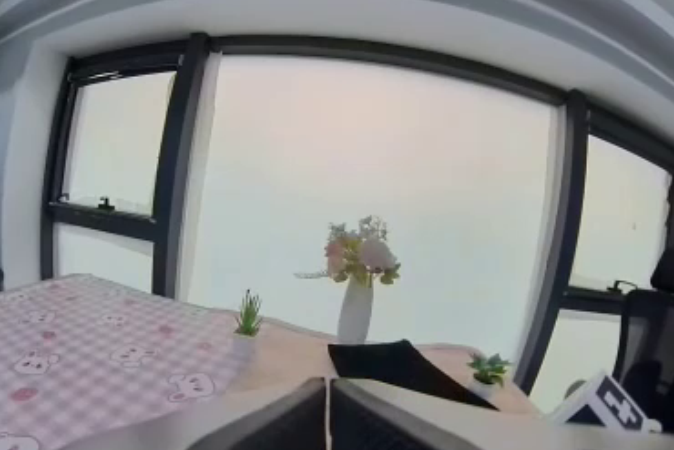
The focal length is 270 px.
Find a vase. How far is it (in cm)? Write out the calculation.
Location: (357, 297)
Edges: (350, 343), (360, 283)
Apparent size = √((360 - 350)² + (343 - 283)²) = 61 px
Physical size ≈ 14.7 cm
Depth = focal length × physical size / apparent size = 270 × 14.7 / 61 = 65.1 cm
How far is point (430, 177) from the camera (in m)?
1.054
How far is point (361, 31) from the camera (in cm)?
90.6
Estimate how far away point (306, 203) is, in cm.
111.3
